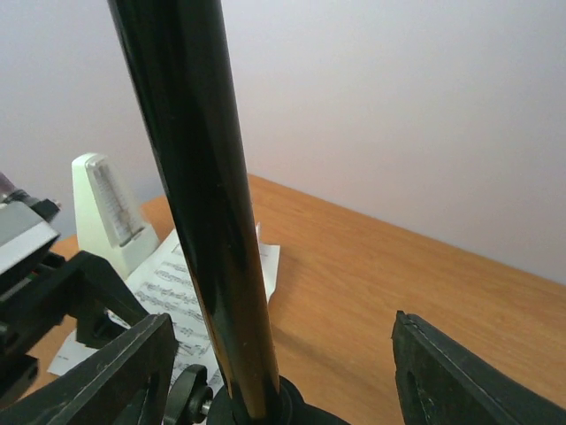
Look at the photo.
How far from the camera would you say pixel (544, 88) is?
42.3 centimeters
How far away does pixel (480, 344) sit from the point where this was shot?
42.3 centimeters
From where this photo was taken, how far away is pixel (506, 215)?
51.6 centimeters
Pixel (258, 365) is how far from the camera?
10.4 centimeters
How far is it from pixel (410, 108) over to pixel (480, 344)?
34.9 centimeters
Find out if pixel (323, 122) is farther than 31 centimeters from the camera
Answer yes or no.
yes
